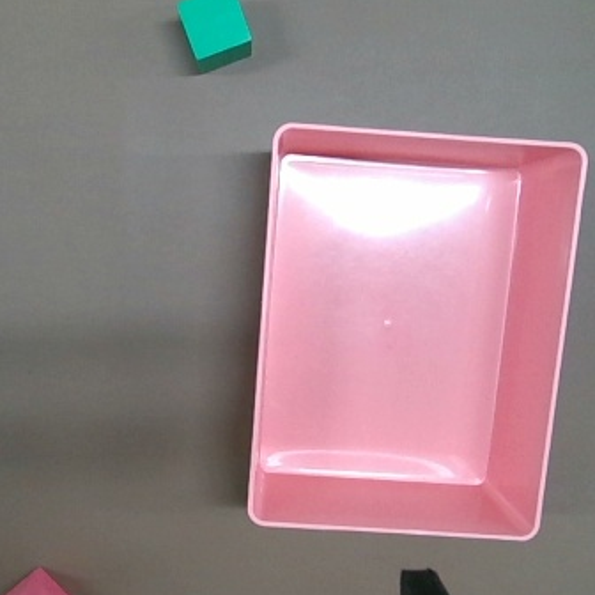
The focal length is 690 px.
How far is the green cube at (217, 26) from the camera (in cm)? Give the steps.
Real span ≈ 4.8 cm
Edges: (188, 37), (243, 17)
Span in pixels = sqrt((243 - 188)^2 + (37 - 17)^2) = 59 px
Distance = focal length * real span / span in pixels = 690 * 4.8 / 59 = 56.1 cm
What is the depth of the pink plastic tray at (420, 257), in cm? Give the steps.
Real span ≈ 25.7 cm
Edges: (263, 323), (561, 344)
Span in pixels = sqrt((561 - 263)^2 + (344 - 323)^2) = 299 px
Distance = focal length * real span / span in pixels = 690 * 25.7 / 299 = 59.3 cm
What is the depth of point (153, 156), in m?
0.624
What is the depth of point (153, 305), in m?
0.644
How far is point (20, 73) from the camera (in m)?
0.614
